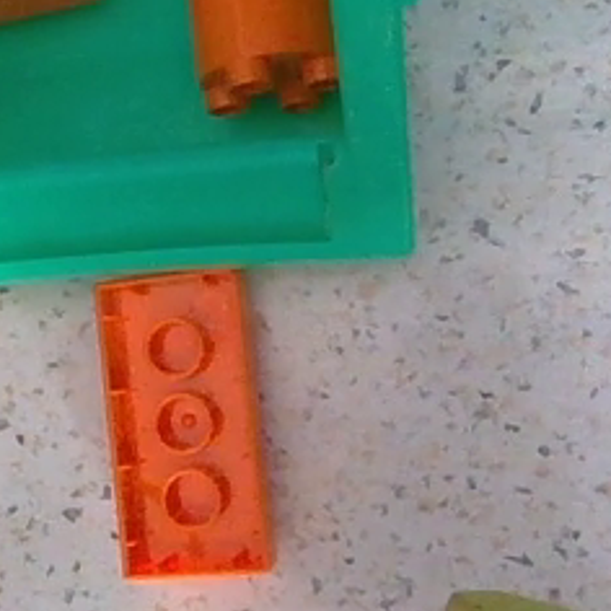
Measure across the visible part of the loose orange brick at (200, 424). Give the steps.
Actual span ≈ 3.2 cm
Opposite edges: (113, 434), (257, 418)
Apparent span = √((257 − 113)² + (434 − 418)²) = 145 px
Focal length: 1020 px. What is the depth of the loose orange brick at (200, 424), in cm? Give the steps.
Distance from the camera = focal length × actual span ÷ apparent span = 1020 × 3.2 ÷ 145 = 22.5 cm
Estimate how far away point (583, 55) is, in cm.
20.9
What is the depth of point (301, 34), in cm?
19.3
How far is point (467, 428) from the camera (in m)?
0.210
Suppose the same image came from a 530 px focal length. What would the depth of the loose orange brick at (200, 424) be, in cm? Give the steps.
Distance from the camera = focal length × actual span ÷ apparent span = 530 × 3.2 ÷ 145 = 11.7 cm
